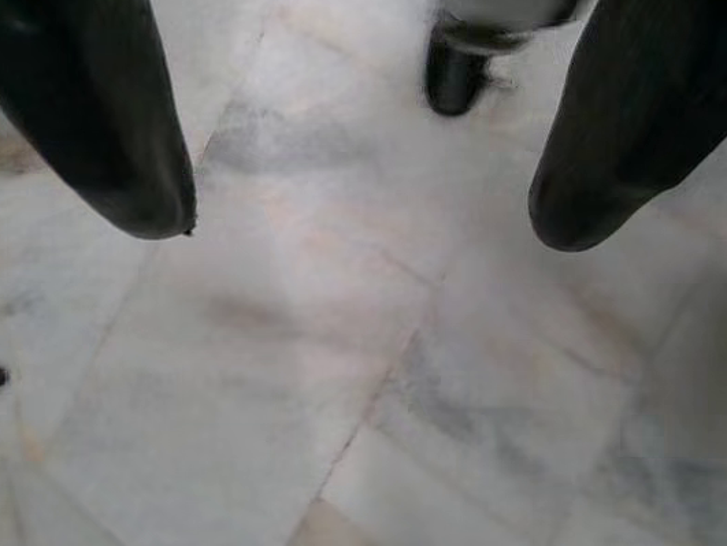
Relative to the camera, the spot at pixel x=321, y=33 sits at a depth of 0.63 m.
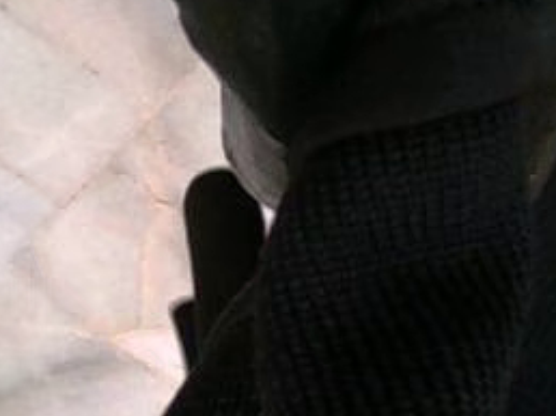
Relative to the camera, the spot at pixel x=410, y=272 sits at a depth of 0.06 m.
